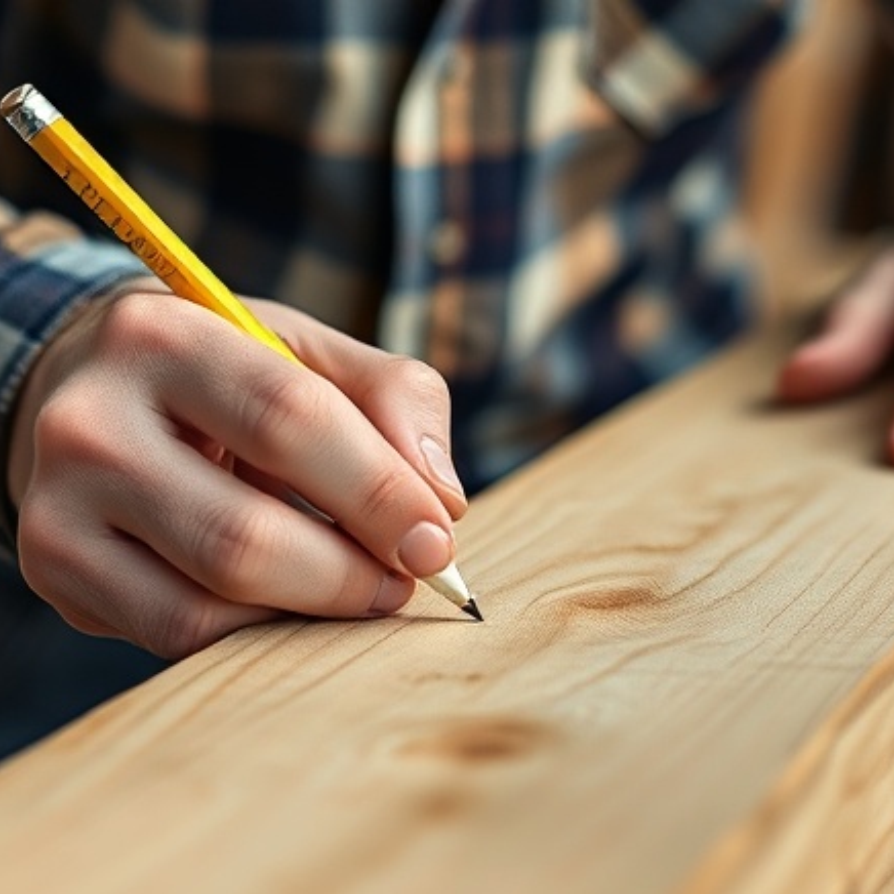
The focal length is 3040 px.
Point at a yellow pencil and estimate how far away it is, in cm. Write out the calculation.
Location: (154, 245)
Endpoints: (15, 93), (478, 618)
Span in the image = √((478 - 15)² + (618 - 93)²) = 700 px
Physical span ≈ 15.5 cm
Distance = focal length × physical span / span in the image = 3040 × 15.5 / 700 = 67.3 cm
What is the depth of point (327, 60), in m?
0.875
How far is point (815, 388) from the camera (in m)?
0.851
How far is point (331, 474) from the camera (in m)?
0.651
